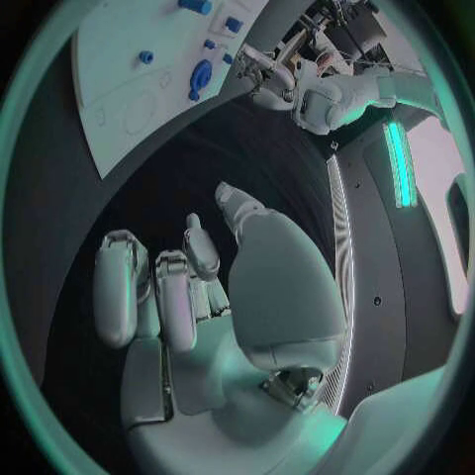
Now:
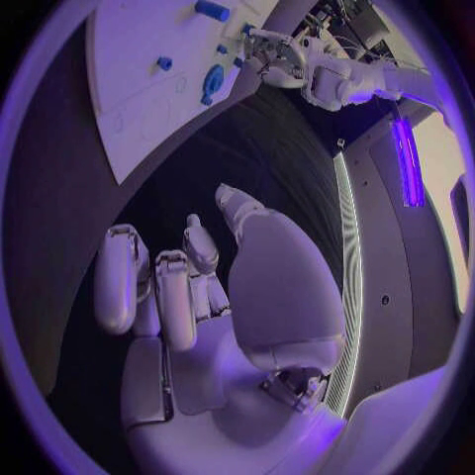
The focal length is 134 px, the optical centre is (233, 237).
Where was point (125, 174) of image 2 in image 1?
[108, 169]
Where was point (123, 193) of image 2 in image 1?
[106, 189]
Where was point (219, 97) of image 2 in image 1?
[207, 93]
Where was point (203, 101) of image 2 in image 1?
[190, 96]
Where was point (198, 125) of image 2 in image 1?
[186, 121]
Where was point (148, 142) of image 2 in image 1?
[132, 137]
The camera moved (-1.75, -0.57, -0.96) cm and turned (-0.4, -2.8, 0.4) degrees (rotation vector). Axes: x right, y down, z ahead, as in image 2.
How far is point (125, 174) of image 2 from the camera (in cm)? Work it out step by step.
Same point in image 1: (108, 169)
Lens distortion: too large to triangulate
Estimated depth ≈ 16.4 cm
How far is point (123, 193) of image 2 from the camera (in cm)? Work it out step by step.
Same point in image 1: (106, 189)
Lens distortion: too large to triangulate
Estimated depth ≈ 19.1 cm
